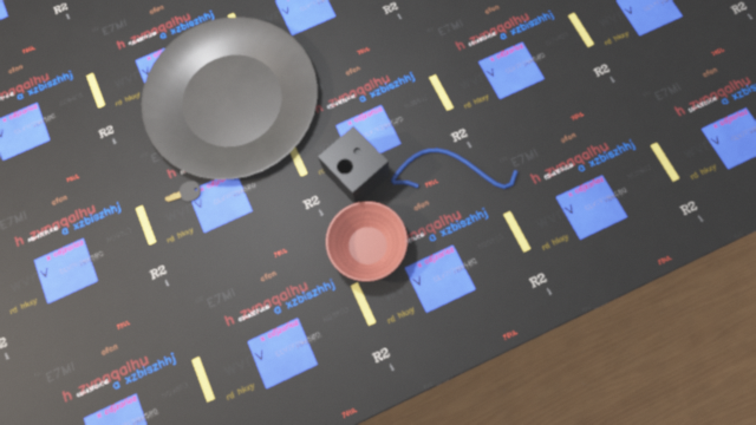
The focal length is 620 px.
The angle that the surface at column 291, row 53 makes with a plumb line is 74°.
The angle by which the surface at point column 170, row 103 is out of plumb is 72°.
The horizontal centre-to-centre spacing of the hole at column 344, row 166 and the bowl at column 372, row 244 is 8.9 cm.
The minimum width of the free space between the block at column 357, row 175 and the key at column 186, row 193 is 16.2 cm.
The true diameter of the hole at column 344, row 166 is 2.0 cm.
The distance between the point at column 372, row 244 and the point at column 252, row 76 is 28.8 cm.
